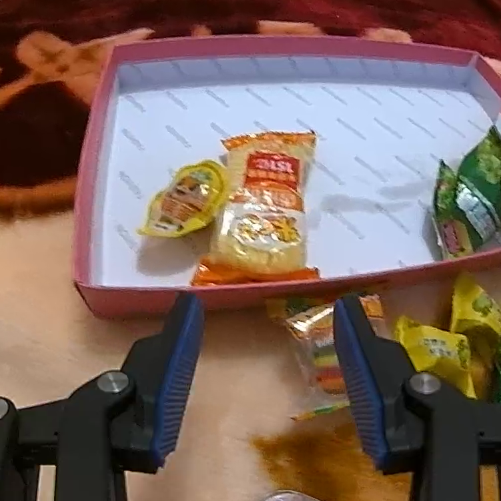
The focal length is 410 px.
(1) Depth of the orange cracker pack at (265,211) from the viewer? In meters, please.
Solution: 0.175 m.
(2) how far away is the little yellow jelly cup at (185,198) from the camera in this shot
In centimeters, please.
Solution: 17.8 cm.
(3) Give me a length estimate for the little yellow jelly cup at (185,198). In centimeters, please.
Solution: 4.4 cm.
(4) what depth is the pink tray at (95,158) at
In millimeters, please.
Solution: 188 mm.
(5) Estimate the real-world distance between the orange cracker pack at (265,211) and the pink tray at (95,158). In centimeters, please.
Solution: 8.8 cm.
